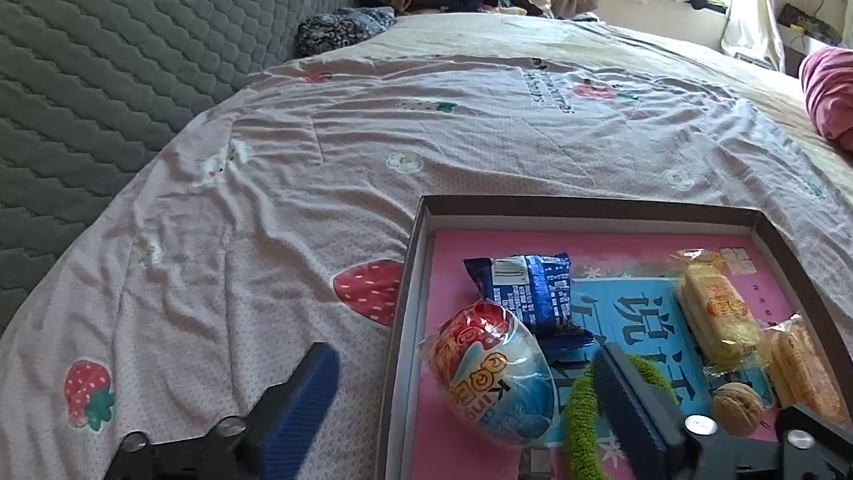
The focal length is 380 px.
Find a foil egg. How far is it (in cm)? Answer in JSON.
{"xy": [493, 379], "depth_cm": 15.0}
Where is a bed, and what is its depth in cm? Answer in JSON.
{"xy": [475, 143], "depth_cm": 38.1}
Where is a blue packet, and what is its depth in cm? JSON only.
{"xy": [527, 290], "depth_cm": 21.8}
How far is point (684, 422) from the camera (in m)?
0.071
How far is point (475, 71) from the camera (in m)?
0.573
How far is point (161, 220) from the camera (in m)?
0.292
